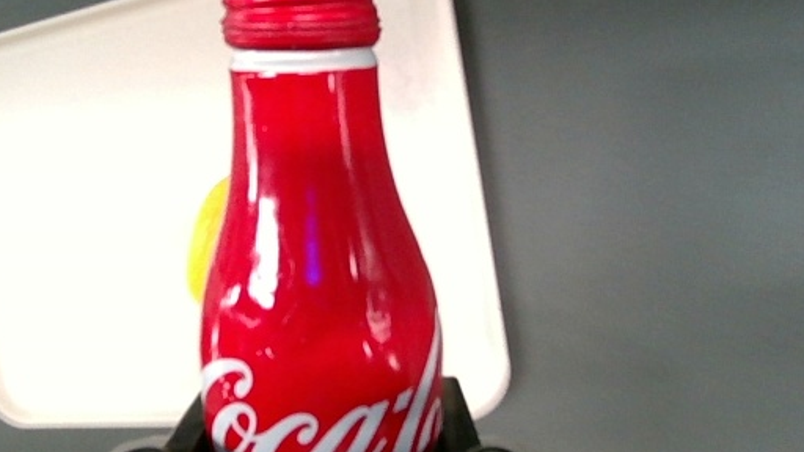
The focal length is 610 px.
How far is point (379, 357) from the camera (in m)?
0.109
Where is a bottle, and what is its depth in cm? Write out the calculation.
Pixel: (319, 342)
Edge pixels: (215, 253), (420, 253)
Apparent size = 420 − 215 = 205 px
Actual size ≈ 3.9 cm
Depth = focal length × actual size ÷ apparent size = 610 × 3.9 ÷ 205 = 11.6 cm
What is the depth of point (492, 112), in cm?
31.2
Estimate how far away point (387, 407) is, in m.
0.111
